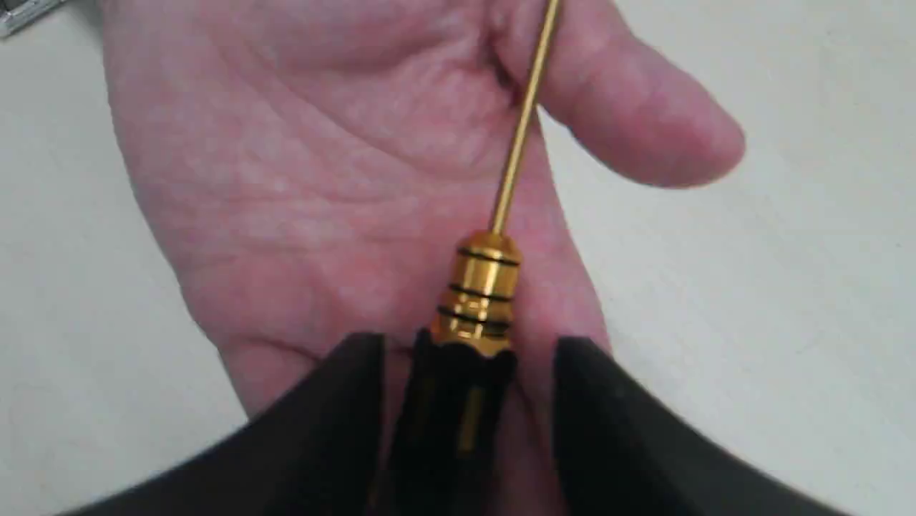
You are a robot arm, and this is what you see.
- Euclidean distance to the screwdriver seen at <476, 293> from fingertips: 2.0 cm
